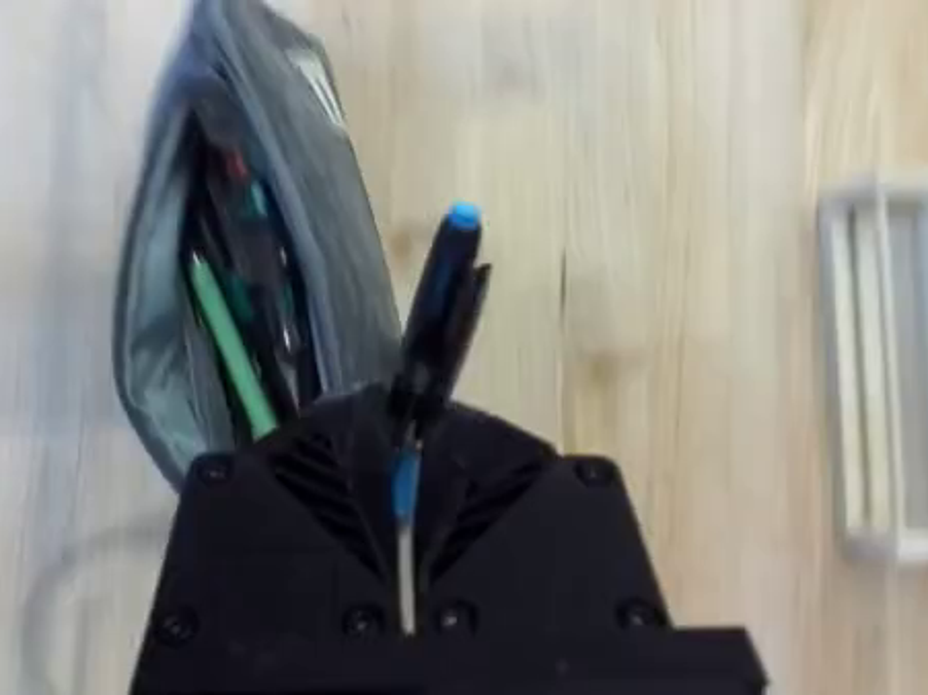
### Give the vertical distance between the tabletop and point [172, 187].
roughly 8.2 centimetres

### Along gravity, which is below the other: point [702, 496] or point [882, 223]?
point [702, 496]

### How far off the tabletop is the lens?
roughly 36.2 centimetres

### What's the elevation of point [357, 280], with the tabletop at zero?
roughly 7.4 centimetres

